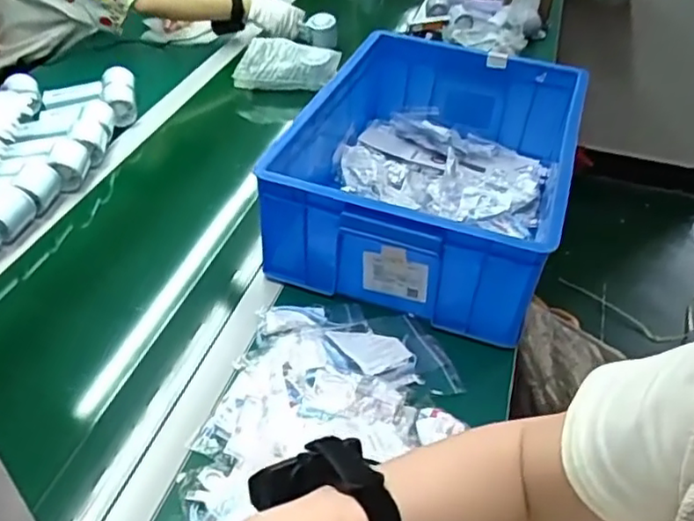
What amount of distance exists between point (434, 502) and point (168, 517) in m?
0.308

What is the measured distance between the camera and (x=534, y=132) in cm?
101.3

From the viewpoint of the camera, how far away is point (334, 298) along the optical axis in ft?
2.603

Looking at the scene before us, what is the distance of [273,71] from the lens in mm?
1184

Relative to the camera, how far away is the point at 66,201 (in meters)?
0.930

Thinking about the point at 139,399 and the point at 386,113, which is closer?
the point at 139,399

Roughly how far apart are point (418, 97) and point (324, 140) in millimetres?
209

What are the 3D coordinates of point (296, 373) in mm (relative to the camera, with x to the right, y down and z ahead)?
(-52, 118, 668)

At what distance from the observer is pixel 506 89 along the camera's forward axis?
978 millimetres

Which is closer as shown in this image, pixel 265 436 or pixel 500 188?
pixel 265 436

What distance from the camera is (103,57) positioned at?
135.6 centimetres

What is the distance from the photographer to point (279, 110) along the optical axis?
1.268m

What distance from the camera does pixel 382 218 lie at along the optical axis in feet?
2.254

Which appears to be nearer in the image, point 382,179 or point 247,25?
point 382,179

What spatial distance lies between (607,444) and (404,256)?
0.433 meters

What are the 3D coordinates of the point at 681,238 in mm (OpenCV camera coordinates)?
(1057, -71, 2018)

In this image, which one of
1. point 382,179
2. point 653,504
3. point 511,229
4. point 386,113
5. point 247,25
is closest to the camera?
point 653,504

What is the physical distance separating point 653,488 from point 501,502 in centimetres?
10.7

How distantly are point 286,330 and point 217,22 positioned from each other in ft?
2.690

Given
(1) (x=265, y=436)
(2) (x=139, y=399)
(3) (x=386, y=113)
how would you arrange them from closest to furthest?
1. (1) (x=265, y=436)
2. (2) (x=139, y=399)
3. (3) (x=386, y=113)

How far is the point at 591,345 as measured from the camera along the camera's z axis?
1.290 m

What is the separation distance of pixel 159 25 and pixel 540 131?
2.631 feet

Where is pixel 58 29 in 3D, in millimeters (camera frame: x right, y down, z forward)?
(-582, -466, 1287)
